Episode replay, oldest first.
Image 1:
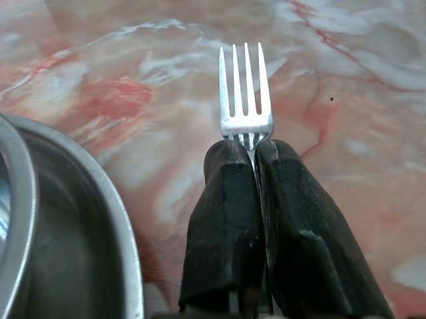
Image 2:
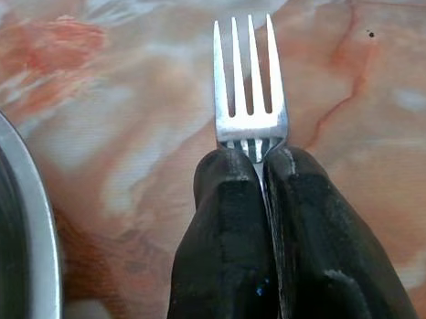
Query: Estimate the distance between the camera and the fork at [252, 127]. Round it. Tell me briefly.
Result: 0.13 m, roughly.
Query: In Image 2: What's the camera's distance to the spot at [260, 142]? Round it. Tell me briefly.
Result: Roughly 0.12 m from the viewpoint.
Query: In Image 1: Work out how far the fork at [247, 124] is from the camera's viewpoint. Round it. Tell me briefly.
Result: 0.12 m from the camera.
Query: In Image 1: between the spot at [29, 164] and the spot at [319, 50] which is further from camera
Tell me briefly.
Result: Farther: the spot at [319, 50]
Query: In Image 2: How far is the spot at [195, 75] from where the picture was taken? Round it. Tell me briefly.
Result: The spot at [195, 75] sits about 0.14 m away.
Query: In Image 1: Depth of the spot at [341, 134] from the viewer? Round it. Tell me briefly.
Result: 0.15 m or so.
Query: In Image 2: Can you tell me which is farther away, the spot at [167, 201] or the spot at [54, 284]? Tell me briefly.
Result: The spot at [167, 201].
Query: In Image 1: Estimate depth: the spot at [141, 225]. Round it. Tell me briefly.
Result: Around 0.12 m.
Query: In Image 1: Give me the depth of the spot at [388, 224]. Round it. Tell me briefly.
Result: Estimated at 0.12 m.
